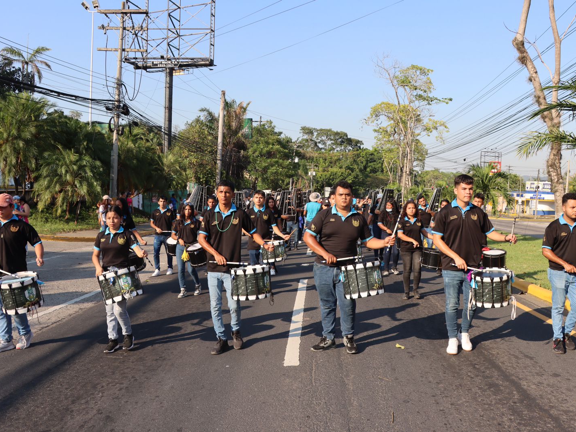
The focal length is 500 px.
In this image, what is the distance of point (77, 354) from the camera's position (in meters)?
6.03

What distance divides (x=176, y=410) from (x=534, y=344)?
4460mm

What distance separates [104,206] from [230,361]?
19.9 feet

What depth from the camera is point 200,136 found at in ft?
142

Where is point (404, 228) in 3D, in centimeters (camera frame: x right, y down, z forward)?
(224, 24, 950)

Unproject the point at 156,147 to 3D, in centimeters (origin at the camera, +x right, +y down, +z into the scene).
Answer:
(-839, -435, 3184)

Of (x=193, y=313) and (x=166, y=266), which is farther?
(x=166, y=266)

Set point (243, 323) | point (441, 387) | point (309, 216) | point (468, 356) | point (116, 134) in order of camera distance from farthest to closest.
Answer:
point (116, 134) > point (309, 216) > point (243, 323) > point (468, 356) > point (441, 387)

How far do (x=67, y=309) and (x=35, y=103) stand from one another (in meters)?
16.2

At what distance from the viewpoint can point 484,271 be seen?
18.6ft

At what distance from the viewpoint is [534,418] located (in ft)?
13.5

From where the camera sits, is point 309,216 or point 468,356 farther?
point 309,216

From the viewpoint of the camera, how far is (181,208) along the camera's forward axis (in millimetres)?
12686

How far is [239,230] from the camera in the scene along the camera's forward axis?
598 cm

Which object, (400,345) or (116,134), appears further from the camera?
(116,134)

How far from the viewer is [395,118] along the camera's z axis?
4216 centimetres

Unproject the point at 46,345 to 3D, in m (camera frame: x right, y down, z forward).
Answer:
(-3.08, 1.66, 6.38)

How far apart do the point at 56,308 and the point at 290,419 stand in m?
5.80

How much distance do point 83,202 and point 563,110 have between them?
78.0 feet

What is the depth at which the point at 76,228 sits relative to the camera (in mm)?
21940

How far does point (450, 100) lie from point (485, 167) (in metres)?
21.0

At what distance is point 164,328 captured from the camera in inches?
284

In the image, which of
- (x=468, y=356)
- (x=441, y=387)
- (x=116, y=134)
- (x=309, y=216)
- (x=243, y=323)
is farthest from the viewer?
(x=116, y=134)
